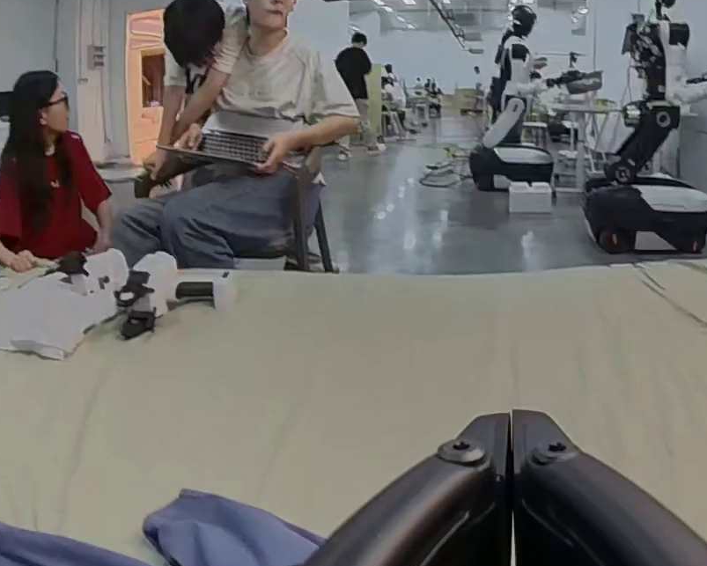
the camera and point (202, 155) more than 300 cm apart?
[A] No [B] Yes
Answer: A
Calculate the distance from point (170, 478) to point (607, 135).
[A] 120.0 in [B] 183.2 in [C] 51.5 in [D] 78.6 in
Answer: B
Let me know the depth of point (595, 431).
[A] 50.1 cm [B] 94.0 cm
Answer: A
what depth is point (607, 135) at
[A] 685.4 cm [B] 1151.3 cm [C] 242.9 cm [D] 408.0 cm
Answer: D
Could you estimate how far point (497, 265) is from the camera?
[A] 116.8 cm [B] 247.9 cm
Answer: B
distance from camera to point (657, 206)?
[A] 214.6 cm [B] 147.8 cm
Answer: A
